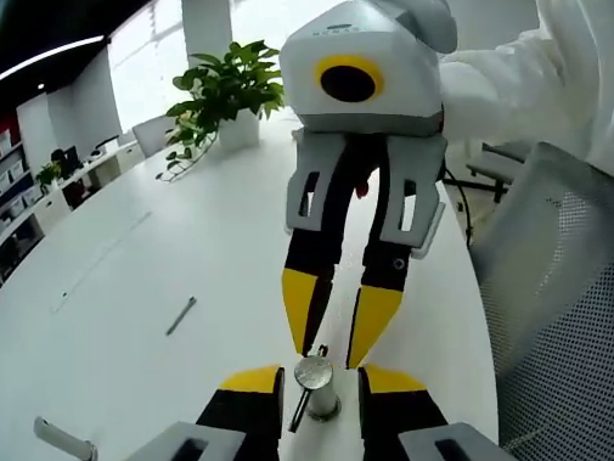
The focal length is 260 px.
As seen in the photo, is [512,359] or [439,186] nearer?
[512,359]

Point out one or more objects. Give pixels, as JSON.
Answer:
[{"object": "metal cylinder", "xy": [65, 442]}, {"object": "thin cotter pin", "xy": [300, 408]}]

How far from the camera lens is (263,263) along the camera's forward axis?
0.965 feet

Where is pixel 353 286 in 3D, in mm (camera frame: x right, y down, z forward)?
(46, 55, 248)

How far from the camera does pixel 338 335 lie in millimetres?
203

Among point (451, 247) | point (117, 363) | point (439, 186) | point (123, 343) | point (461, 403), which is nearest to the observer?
point (461, 403)

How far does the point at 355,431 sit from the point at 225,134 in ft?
2.61

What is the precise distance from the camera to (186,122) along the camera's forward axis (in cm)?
68.9

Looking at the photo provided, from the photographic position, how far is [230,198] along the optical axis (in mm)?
460

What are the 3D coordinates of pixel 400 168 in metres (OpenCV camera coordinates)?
(0.048, -0.033, 0.125)

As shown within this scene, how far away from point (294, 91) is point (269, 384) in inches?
4.95

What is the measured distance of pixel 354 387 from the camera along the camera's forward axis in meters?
0.16

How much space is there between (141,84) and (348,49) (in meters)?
4.01

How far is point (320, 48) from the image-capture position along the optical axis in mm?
83

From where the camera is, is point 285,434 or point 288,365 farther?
point 288,365

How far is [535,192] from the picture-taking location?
18.2 cm

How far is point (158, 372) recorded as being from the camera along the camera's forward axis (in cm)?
17.9

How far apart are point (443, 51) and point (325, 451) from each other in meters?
0.24
